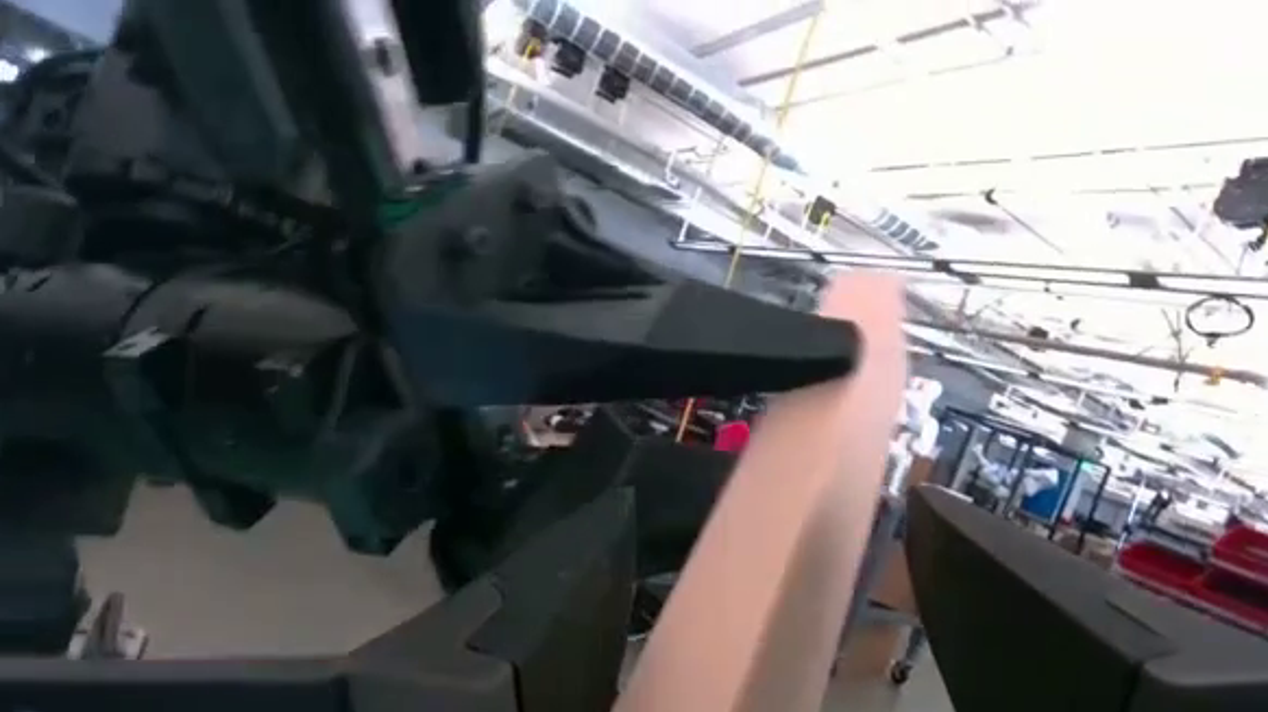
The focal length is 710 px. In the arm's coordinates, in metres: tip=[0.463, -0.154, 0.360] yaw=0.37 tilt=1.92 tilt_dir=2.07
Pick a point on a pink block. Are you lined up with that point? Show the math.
Pink block: pixel (796, 521)
Where the gripper would land, going straight down: (769, 513)
Error right in the image ≈ 0.001 m
Error up in the image ≈ -0.013 m
Image right, in the arm's axes = (cos(yaw), sin(yaw)) = (cos(0.37), sin(0.37)) = (0.932, 0.362)
Image up, in the arm's axes = (-sin(yaw), cos(yaw)) = (-0.362, 0.932)
Move = error right × image right + error up × image up = 0.001 × (0.932, 0.362) + (-0.013) × (-0.362, 0.932) = (0.006, -0.012) m
Target = tip + move = (0.463, -0.154) + (0.006, -0.012) = (0.469, -0.166) m
Length of the move = √(0.006² + (-0.012)²) = 0.013 m
Lined up (within 0.02 m)? 0.013 < 0.02, so yes
